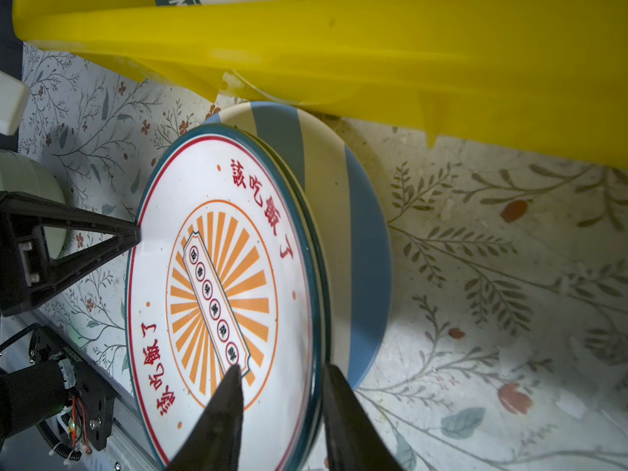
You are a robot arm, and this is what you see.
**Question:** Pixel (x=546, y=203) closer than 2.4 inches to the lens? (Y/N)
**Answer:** N.

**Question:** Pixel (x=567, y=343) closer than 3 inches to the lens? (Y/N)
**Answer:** N.

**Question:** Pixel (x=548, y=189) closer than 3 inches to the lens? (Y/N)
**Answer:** N.

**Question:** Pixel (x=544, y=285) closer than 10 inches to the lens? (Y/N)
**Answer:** Y.

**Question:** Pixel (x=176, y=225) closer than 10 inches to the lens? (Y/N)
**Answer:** Y.

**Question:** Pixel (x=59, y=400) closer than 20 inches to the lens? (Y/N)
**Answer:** Y.

